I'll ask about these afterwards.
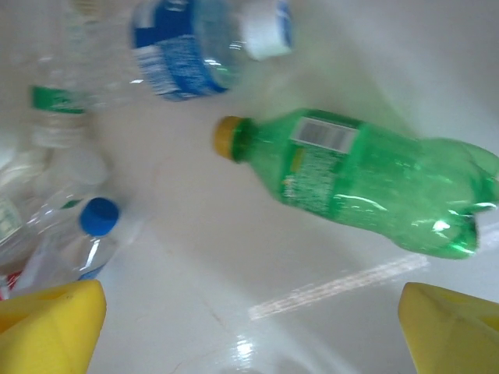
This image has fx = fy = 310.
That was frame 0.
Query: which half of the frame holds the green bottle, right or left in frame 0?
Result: right
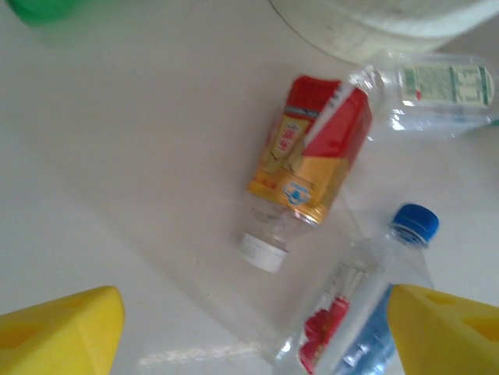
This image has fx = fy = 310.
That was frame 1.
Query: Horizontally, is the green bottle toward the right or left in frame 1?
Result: left
